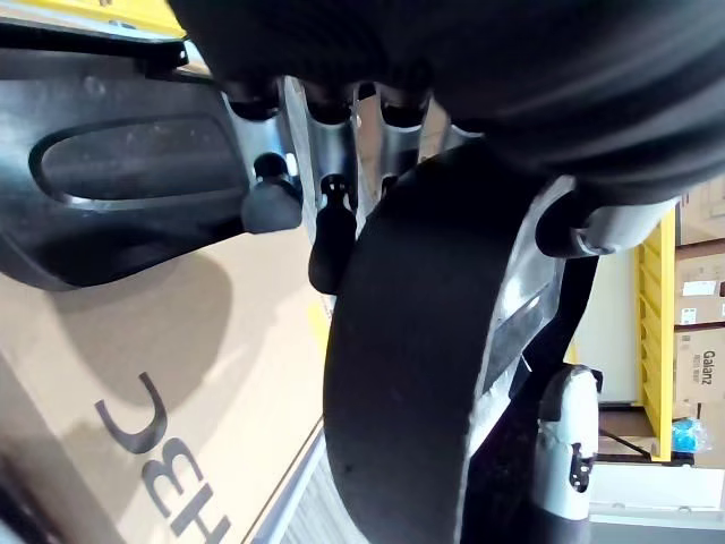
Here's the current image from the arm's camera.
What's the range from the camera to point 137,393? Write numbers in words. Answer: twenty-five centimetres
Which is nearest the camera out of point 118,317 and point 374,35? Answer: point 374,35
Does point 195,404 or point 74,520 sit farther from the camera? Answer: point 195,404
